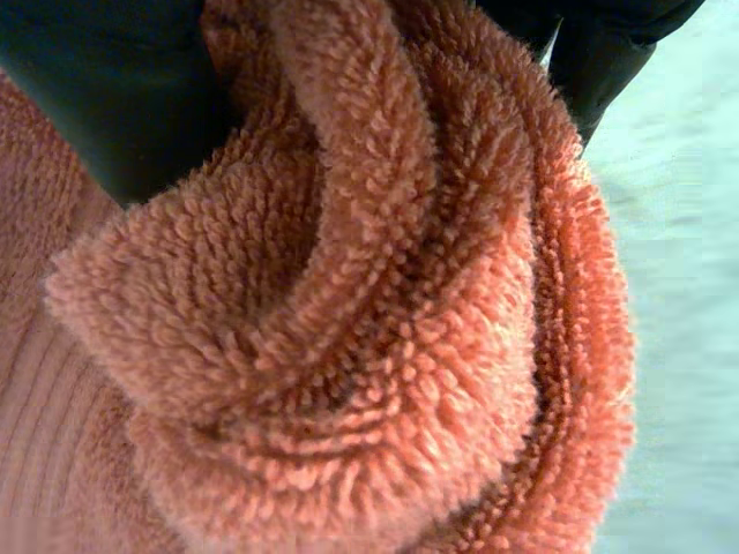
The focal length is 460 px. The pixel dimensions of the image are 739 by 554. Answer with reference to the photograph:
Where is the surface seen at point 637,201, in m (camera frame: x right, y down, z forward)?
(0.297, -0.079, 0.492)

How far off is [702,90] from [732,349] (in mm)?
293

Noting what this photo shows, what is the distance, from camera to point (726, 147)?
1.629 feet

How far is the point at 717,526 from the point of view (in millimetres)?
414

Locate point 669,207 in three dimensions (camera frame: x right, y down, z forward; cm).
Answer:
(32.8, -7.2, 48.8)

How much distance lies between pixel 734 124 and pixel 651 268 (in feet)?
0.647

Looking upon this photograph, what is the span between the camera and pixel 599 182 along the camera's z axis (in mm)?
503

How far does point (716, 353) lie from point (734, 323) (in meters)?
0.037

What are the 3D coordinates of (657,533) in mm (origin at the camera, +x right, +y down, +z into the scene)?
(271, 242, 418)

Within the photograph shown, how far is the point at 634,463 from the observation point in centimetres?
43.4

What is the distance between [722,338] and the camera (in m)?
0.451

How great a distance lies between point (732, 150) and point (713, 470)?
337 mm

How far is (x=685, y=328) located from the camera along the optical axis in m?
0.457

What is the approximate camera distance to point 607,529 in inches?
16.64

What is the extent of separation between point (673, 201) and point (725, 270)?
8.8cm

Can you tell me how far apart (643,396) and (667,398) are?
0.023m

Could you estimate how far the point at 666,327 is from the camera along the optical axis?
459 millimetres

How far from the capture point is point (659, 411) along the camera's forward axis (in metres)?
0.442
